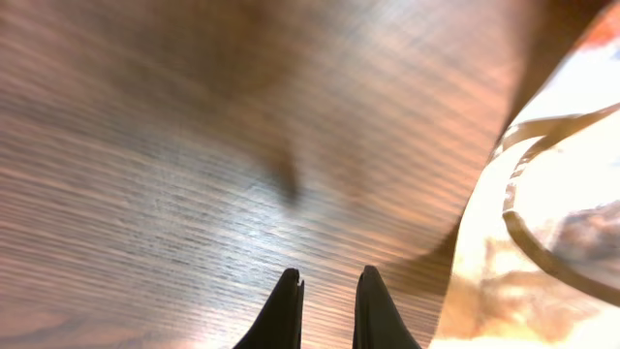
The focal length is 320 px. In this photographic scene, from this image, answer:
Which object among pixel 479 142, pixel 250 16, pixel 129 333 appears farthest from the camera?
pixel 129 333

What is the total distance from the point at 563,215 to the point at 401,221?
6.0 cm

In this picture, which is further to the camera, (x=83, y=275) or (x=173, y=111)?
(x=83, y=275)

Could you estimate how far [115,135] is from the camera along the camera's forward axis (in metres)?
0.093

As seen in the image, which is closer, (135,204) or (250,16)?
(250,16)

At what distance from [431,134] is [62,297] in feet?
0.492

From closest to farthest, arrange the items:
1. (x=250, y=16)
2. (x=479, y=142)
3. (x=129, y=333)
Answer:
1. (x=250, y=16)
2. (x=479, y=142)
3. (x=129, y=333)

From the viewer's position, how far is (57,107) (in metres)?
0.088

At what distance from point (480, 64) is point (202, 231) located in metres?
0.103

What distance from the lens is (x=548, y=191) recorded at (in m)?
0.110

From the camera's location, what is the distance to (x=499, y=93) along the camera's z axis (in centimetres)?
9.4

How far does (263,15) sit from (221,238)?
0.074 metres

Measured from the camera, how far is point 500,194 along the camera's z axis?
11.1cm

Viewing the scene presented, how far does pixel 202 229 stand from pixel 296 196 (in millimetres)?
36

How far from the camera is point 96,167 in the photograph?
3.82 inches

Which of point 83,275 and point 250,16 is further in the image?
point 83,275

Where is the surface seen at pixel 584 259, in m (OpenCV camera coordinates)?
(0.104, 0.032, 0.119)

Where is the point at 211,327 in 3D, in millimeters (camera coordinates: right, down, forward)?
(-43, 66, 135)

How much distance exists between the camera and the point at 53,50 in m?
0.081

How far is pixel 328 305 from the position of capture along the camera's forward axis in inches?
5.23

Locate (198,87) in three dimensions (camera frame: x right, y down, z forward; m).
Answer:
(-0.032, -0.024, 0.088)

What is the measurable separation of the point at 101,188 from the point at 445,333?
0.154m

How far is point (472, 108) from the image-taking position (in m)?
0.095
